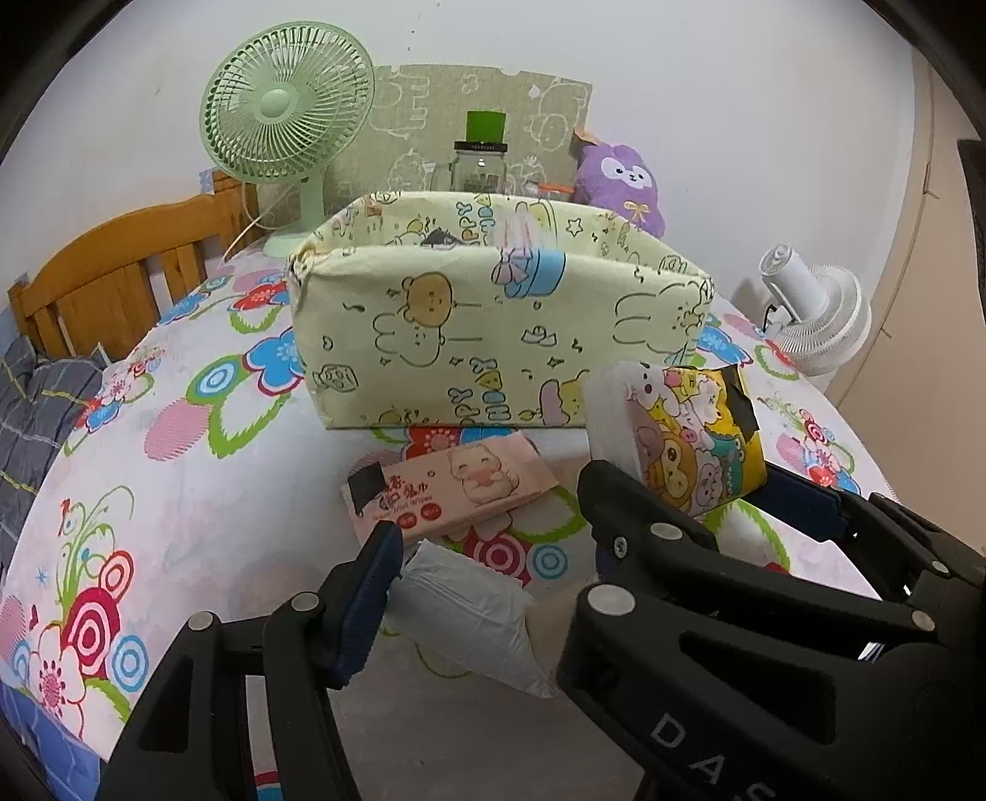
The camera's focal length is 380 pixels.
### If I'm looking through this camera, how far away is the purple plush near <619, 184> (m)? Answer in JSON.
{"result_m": 0.461}

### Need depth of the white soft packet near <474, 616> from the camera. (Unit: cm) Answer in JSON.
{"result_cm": 9.5}

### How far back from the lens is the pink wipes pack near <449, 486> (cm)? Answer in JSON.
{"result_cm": 16.3}

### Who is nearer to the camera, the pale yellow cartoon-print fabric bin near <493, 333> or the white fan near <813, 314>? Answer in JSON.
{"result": "pale yellow cartoon-print fabric bin"}

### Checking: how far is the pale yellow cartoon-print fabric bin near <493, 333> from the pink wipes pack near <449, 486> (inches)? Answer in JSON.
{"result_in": 2.7}

